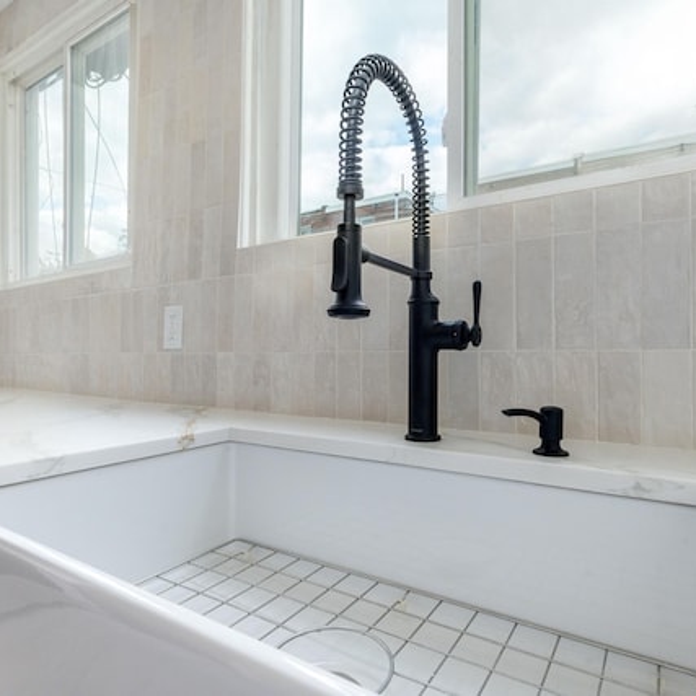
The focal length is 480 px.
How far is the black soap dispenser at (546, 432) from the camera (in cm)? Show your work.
Edges: (501, 412), (563, 412)
Real span: about 8.7 cm
Apparent span = 563 - 501 = 62 px
Distance = focal length * real span / apparent span = 480 * 8.7 / 62 = 67.4 cm
